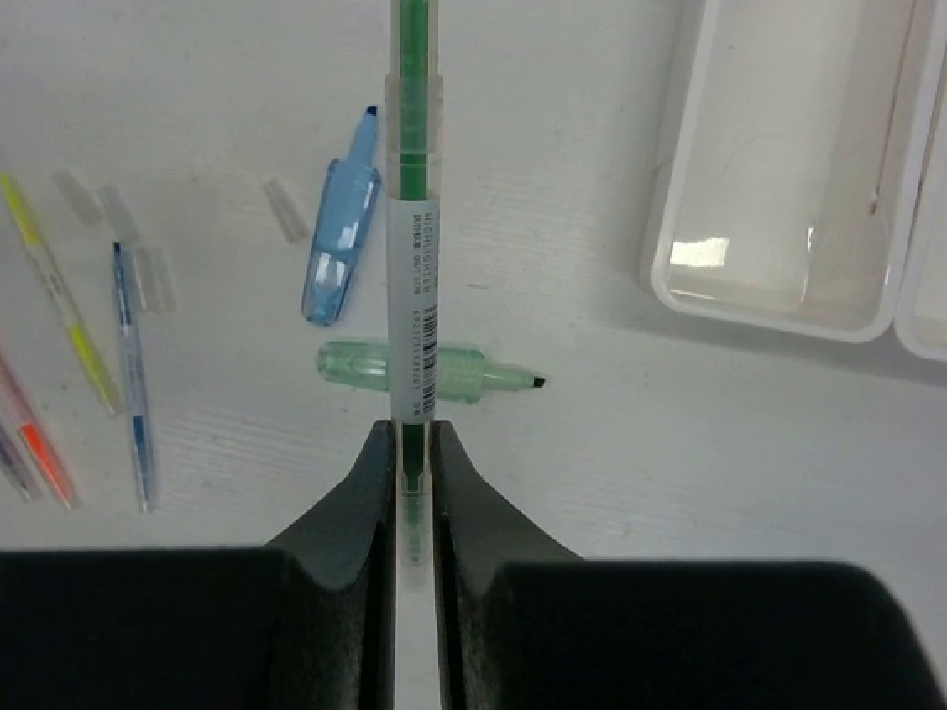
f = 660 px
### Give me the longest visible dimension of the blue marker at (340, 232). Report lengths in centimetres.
11.1

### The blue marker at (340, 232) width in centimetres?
2.7

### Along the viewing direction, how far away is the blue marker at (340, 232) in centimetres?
32.9

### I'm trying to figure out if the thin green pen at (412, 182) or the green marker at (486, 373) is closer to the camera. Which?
thin green pen

